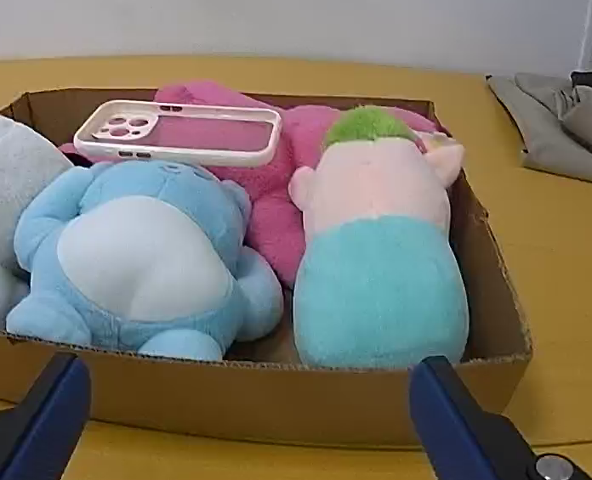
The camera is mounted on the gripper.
farthest of the spot at pixel 524,239 and the spot at pixel 407,375 - the spot at pixel 524,239
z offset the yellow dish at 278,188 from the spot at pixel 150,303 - not visible
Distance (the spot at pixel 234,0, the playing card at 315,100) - not in view
the blue plush at 144,259 distance to camera - 10.8 inches
distance from camera to the pink plush at 271,183 - 15.2 inches
viewer distance to the spot at pixel 68,178 - 13.0 inches
